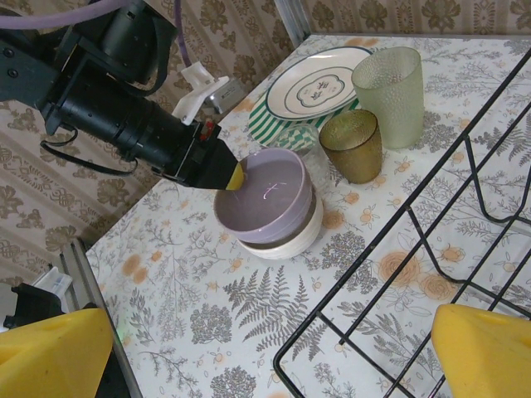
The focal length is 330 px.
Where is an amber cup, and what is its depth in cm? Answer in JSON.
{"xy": [353, 143], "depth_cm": 39.1}
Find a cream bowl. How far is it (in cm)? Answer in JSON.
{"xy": [287, 240], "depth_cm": 35.2}
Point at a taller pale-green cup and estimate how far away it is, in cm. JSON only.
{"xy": [389, 91], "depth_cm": 36.0}
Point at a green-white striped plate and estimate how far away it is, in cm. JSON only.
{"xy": [262, 128], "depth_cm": 58.5}
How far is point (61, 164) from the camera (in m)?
0.631
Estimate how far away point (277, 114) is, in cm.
55.4
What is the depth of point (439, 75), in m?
0.495
